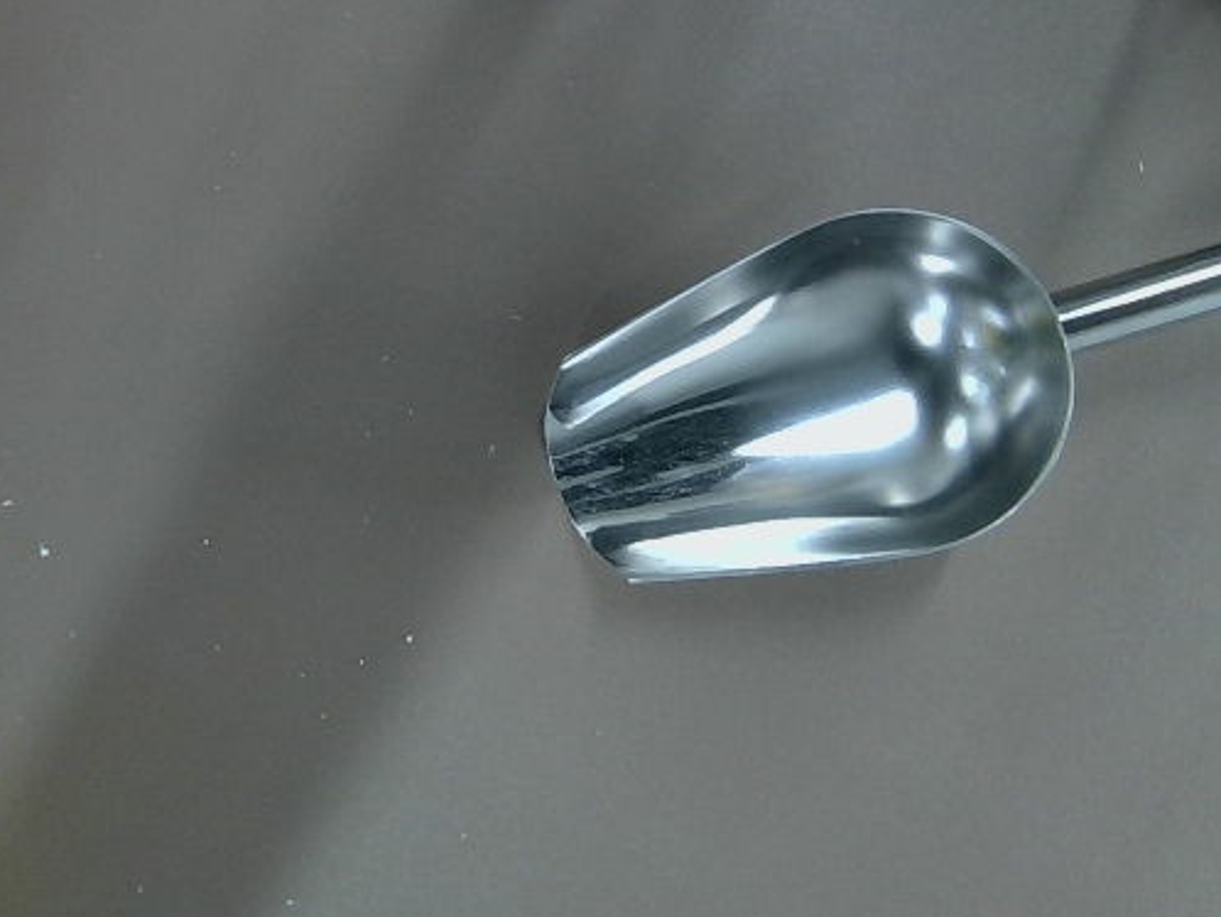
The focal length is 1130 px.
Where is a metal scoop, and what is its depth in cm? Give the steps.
Position in the image: (812, 400)
Edge pixels: (909, 211), (946, 548)
Apparent size = sqrt((946 - 909)**2 + (548 - 211)**2) = 339 px
True size ~ 9.5 cm
Depth = focal length * true size / apparent size = 1130 * 9.5 / 339 = 31.7 cm
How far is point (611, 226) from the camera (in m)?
0.361
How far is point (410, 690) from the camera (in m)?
0.349
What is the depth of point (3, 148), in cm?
36.6
